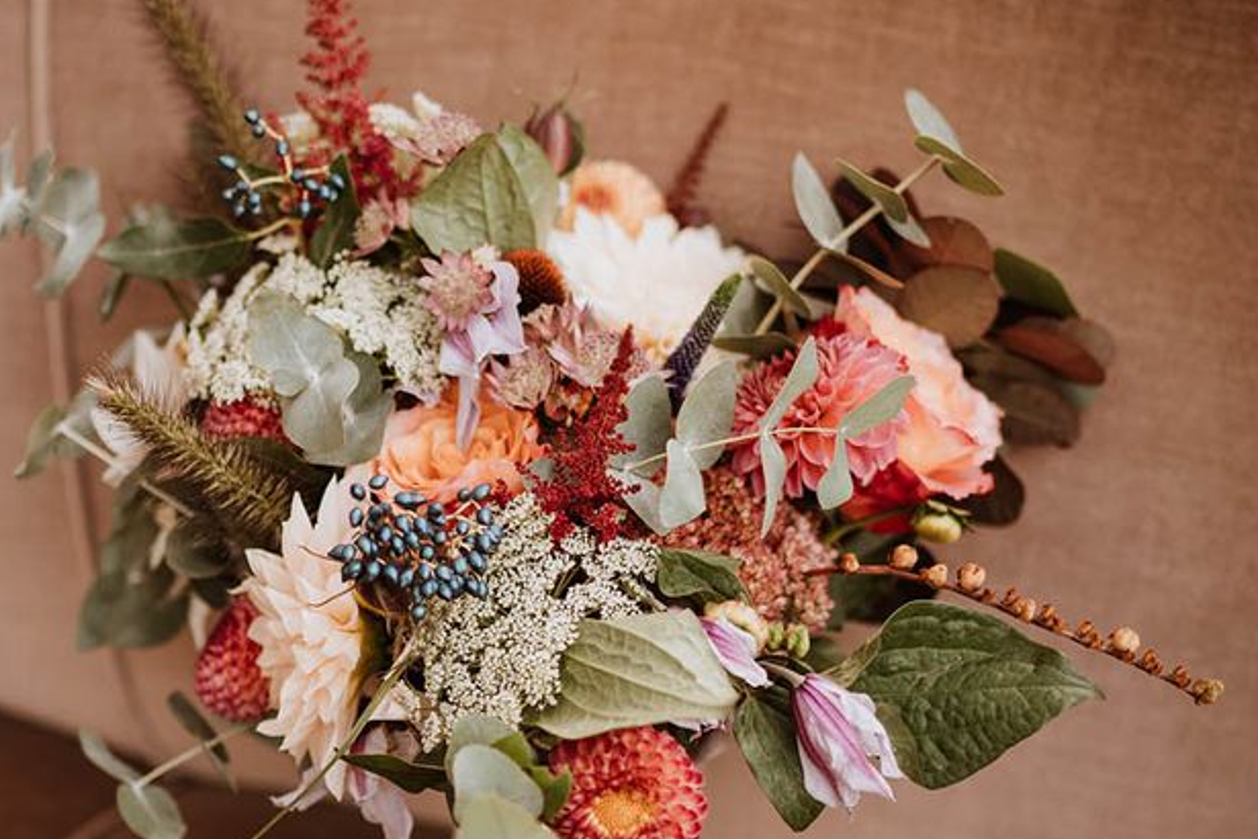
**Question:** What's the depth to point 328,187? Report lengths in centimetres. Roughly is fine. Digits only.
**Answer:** 71

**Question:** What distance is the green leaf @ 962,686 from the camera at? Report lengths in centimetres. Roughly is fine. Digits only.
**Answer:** 66

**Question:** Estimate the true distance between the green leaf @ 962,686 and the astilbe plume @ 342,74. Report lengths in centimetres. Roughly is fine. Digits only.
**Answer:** 29

